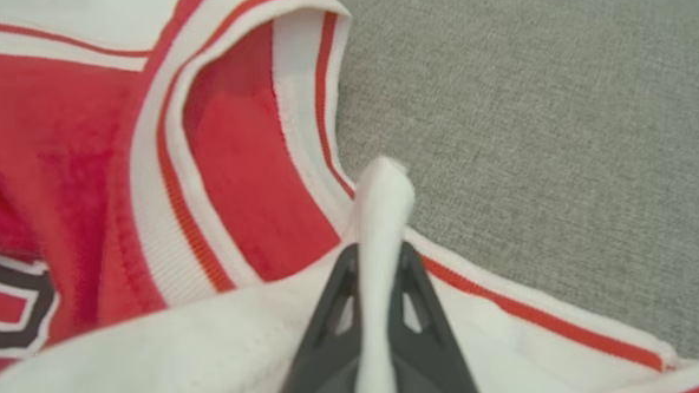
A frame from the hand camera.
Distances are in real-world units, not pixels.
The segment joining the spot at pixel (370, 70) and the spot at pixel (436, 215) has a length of 6cm.
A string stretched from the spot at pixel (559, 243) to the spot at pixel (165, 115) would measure 10cm.
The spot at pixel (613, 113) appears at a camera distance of 18cm.
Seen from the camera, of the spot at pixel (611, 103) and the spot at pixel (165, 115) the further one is the spot at pixel (611, 103).
